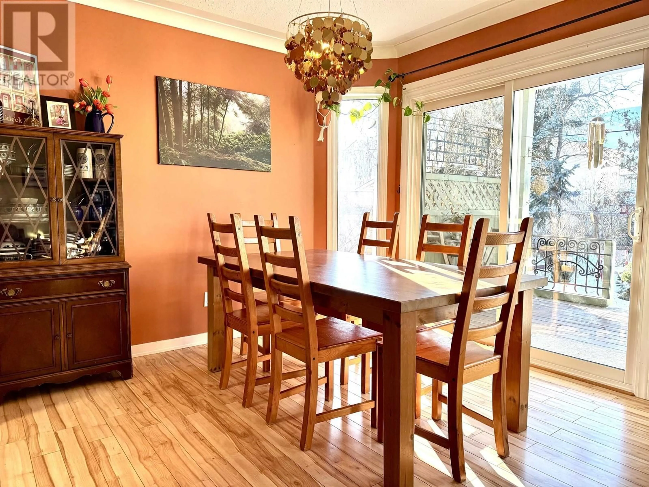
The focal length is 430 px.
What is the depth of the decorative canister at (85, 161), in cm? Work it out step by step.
Edges: (84, 147), (84, 178)
Real size ≈ 20.6 cm
Apparent size = 178 - 147 = 31 px
Depth = focal length * real size / apparent size = 430 * 20.6 / 31 = 285.7 cm
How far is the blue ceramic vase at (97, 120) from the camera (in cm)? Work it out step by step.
Edges: (84, 121), (114, 121)
Real size ≈ 20.1 cm
Apparent size = 114 - 84 = 30 px
Depth = focal length * real size / apparent size = 430 * 20.1 / 30 = 288.1 cm
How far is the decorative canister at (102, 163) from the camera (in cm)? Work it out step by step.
Edges: (101, 148), (102, 178)
Real size ≈ 20.3 cm
Apparent size = sqrt((102 - 101)^2 + (178 - 148)^2) = 30 px
Depth = focal length * real size / apparent size = 430 * 20.3 / 30 = 291.0 cm
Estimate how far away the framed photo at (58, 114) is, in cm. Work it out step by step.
Edges: (41, 112), (75, 112)
Real size ≈ 22.7 cm
Apparent size = 75 - 41 = 34 px
Depth = focal length * real size / apparent size = 430 * 22.7 / 34 = 287.1 cm
